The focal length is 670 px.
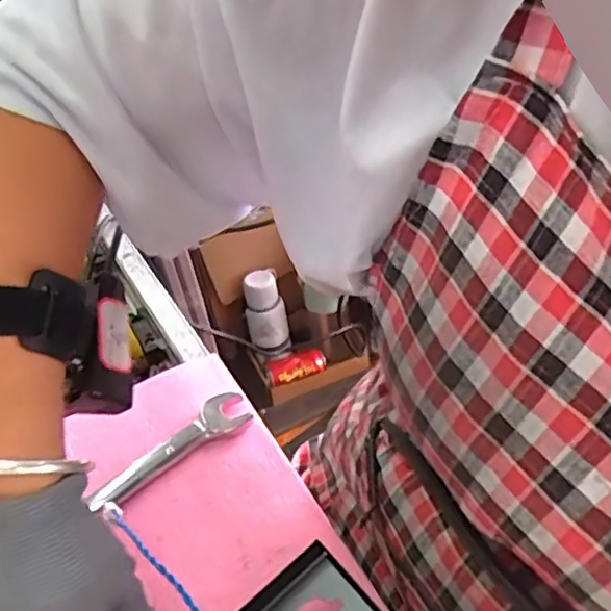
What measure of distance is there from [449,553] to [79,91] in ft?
0.83

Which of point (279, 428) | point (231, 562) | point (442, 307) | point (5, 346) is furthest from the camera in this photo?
point (279, 428)

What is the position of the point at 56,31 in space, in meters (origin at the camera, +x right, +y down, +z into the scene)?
(-0.098, -0.108, 0.262)

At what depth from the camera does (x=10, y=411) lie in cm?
26.5

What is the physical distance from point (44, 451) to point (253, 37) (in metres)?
0.18

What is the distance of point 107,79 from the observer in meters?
0.26

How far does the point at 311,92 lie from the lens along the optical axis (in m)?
0.25

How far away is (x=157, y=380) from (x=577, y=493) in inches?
12.99

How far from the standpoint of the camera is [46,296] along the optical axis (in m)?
0.28

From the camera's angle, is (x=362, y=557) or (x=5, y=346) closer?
(x=5, y=346)

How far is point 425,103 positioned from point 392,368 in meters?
0.10

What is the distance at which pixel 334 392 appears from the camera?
132.6cm

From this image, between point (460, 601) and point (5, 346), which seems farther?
point (460, 601)

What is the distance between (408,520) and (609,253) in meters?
0.18

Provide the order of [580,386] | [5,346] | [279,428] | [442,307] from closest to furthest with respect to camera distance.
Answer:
1. [580,386]
2. [442,307]
3. [5,346]
4. [279,428]

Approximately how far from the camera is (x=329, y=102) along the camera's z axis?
25.4cm

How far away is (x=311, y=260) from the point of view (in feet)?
1.01

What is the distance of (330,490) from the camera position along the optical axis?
441 millimetres

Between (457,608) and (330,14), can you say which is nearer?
(330,14)

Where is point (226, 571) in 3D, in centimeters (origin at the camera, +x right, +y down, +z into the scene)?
(-4.4, 14.8, 37.1)

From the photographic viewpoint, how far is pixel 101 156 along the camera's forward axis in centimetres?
28.7

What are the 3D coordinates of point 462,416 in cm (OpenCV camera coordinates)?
(5.5, 3.9, 24.1)

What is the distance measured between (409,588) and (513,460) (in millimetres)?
125
